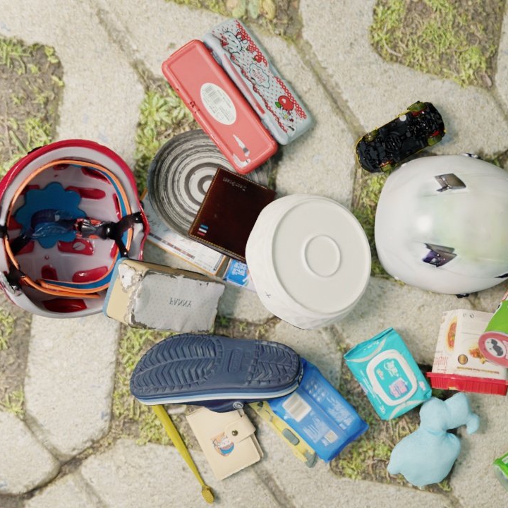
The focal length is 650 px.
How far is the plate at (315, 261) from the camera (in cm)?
95.3
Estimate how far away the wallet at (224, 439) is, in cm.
99.9
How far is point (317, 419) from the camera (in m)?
0.977
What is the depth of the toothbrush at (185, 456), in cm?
99.2
